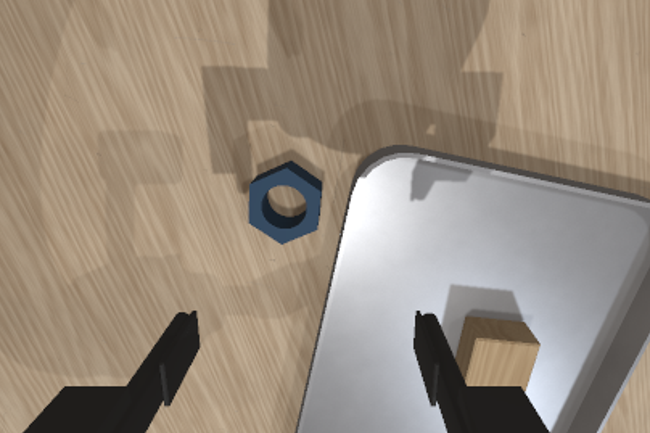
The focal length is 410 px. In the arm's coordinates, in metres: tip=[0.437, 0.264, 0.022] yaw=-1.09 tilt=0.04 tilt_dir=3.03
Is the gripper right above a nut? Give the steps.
Nut: pixel (275, 219)
Spot straight below the gripper: (321, 229)
Gap right in the picture ≈ -0.026 m
Gap up in the picture ≈ 0.010 m
Picture right, in the arm's axes = (cos(yaw), sin(yaw)) = (cos(-1.09), sin(-1.09)) = (0.462, -0.887)
Picture up, in the arm's axes = (-sin(yaw), cos(yaw)) = (0.887, 0.462)
Move = gap right × picture right + gap up × picture up = -0.026 × (0.462, -0.887) + 0.010 × (0.887, 0.462) = (-0.003, 0.028) m
New position = tip + move = (0.437, 0.264) + (-0.003, 0.028) = (0.434, 0.292) m
Length of the move = √((-0.003)² + 0.028²) = 0.028 m
Lined up (within 0.02 m)? 0.028 ≥ 0.02, so no
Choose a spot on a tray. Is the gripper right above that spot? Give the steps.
Tray: pixel (457, 271)
Spot straight below the gripper: (321, 229)
Gap right in the picture ≈ 0.084 m
Gap up in the picture ≈ -0.025 m
Picture right, in the arm's axes = (cos(yaw), sin(yaw)) = (cos(-1.09), sin(-1.09)) = (0.462, -0.887)
Picture up, in the arm's axes = (-sin(yaw), cos(yaw)) = (0.887, 0.462)
Move = gap right × picture right + gap up × picture up = 0.084 × (0.462, -0.887) + (-0.025) × (0.887, 0.462) = (0.017, -0.086) m
New position = tip + move = (0.437, 0.264) + (0.017, -0.086) = (0.454, 0.178) m
Length of the move = √(0.017² + (-0.086)²) = 0.088 m
Lined up (within 0.02 m)? 0.088 ≥ 0.02, so no
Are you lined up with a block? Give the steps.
Block: pixel (496, 353)
Spot straight below the gripper: (321, 229)
Gap right in the picture ≈ 0.104 m
Gap up in the picture ≈ -0.066 m
Picture right, in the arm's axes = (cos(yaw), sin(yaw)) = (cos(-1.09), sin(-1.09)) = (0.462, -0.887)
Picture up, in the arm's axes = (-sin(yaw), cos(yaw)) = (0.887, 0.462)
Move = gap right × picture right + gap up × picture up = 0.104 × (0.462, -0.887) + (-0.066) × (0.887, 0.462) = (-0.010, -0.123) m
New position = tip + move = (0.437, 0.264) + (-0.010, -0.123) = (0.427, 0.141) m
Length of the move = √((-0.010)² + (-0.123)²) = 0.123 m
Lined up (within 0.02 m)? 0.123 ≥ 0.02, so no
